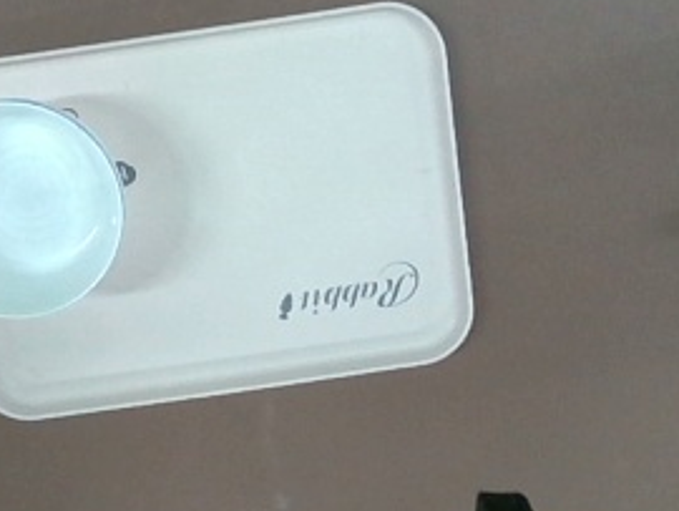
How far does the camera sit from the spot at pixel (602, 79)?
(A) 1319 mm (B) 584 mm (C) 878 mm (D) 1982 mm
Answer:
B
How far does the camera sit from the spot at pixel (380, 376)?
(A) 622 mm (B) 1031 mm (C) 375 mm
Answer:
A
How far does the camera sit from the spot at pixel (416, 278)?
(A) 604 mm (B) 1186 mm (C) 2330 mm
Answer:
A
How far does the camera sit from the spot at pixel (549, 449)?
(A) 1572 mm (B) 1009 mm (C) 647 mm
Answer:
C
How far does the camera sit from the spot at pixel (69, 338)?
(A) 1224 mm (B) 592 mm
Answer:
B
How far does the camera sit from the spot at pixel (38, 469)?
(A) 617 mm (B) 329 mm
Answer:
A
